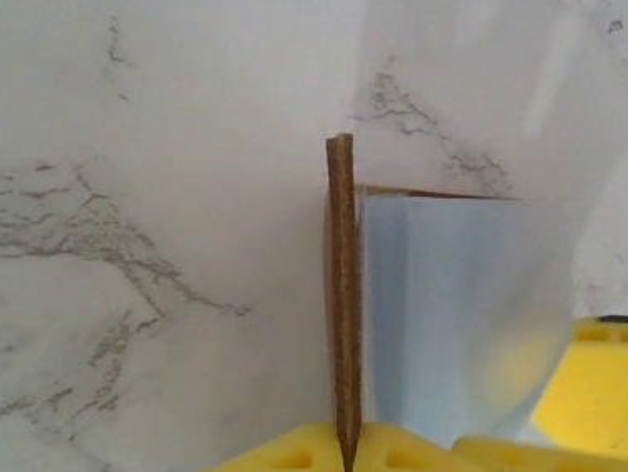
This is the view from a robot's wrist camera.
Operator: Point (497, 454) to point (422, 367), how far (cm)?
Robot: 4.1 cm
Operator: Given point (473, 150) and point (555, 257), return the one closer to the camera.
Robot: point (473, 150)
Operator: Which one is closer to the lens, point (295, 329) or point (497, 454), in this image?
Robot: point (497, 454)
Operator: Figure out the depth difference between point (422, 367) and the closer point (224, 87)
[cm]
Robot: 3.3 cm
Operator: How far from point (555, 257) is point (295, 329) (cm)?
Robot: 12.2 cm
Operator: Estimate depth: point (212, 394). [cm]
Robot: 13.7 cm
